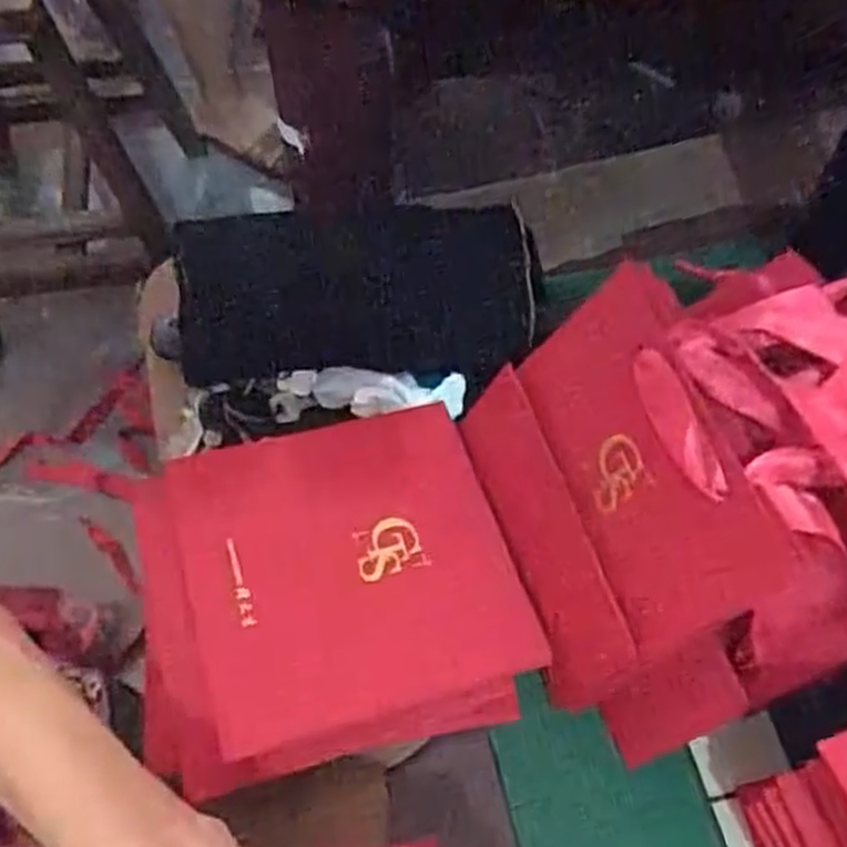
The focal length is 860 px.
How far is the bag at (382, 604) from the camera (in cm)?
38.3
